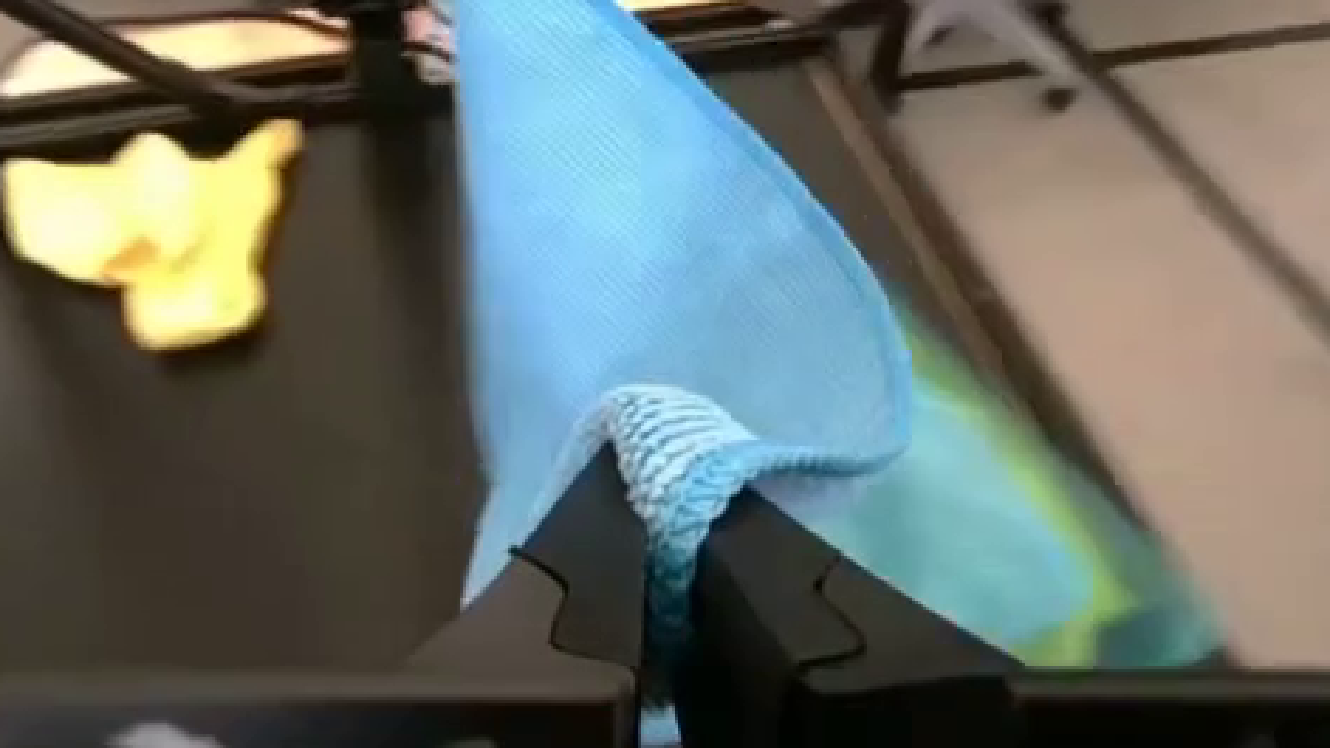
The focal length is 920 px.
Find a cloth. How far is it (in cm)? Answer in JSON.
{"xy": [145, 221], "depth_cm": 64.3}
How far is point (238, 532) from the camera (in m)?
0.510
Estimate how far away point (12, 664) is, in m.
0.463
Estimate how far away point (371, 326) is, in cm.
60.9
